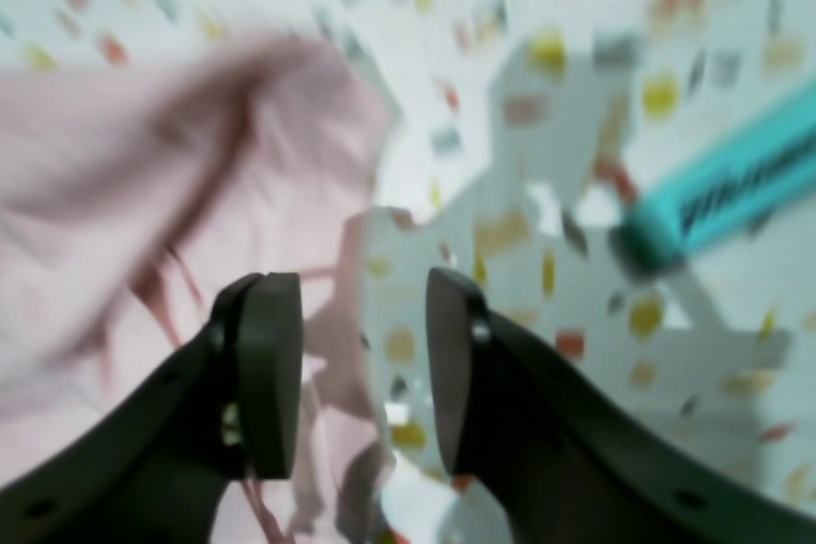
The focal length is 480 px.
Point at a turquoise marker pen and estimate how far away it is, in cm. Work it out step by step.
Position in the image: (753, 168)
Edges: (758, 120), (803, 191)
Size in pixels = sqrt((803 - 758)^2 + (191 - 120)^2) = 84 px
Real size: about 2.4 cm
Distance = focal length * real size / size in pixels = 480 * 2.4 / 84 = 13.7 cm
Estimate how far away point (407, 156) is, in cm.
15.3
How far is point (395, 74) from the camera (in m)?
0.150
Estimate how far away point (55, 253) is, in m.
0.172
